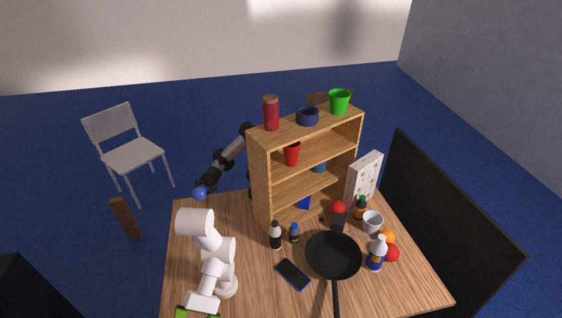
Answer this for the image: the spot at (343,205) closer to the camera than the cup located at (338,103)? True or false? False
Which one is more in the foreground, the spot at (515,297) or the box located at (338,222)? The box located at (338,222)
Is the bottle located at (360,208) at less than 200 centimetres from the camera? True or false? True
